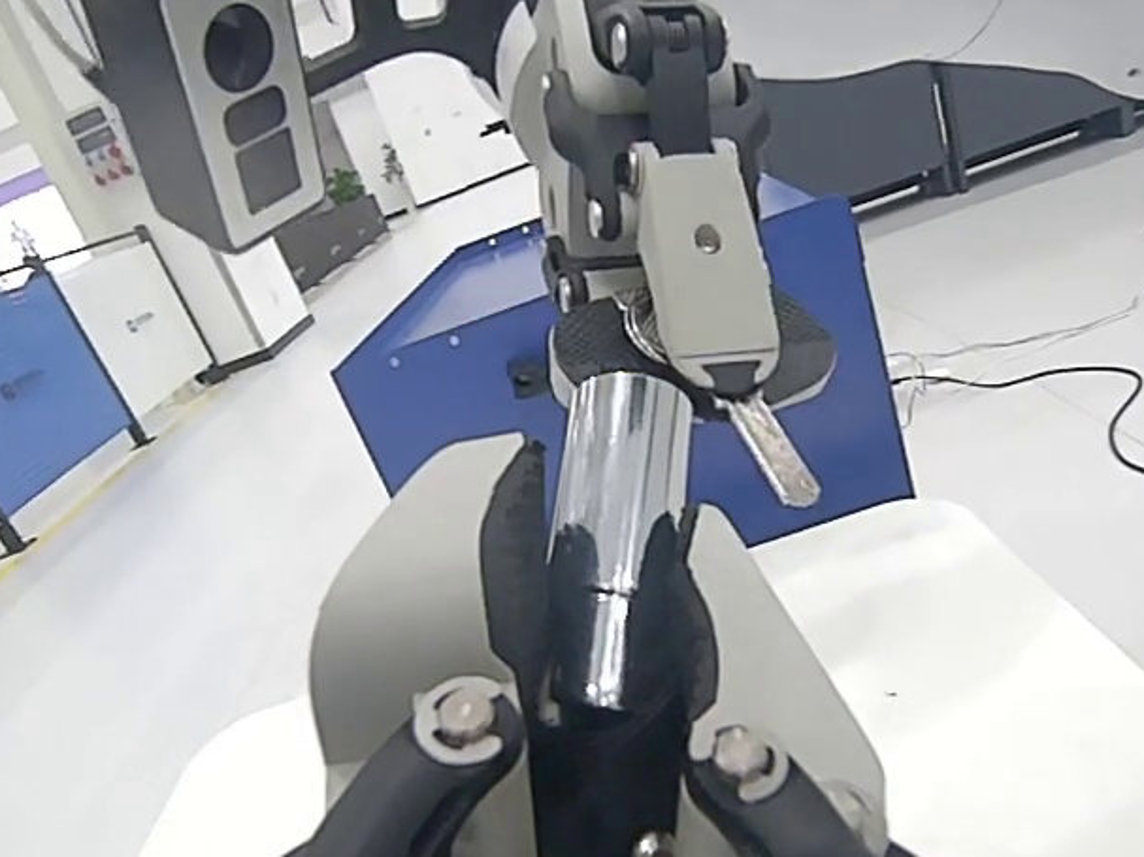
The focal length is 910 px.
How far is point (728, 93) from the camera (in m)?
0.19
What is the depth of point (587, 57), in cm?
19.1
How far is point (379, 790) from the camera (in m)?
0.08
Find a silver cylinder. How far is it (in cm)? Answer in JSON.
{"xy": [628, 424], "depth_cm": 12.2}
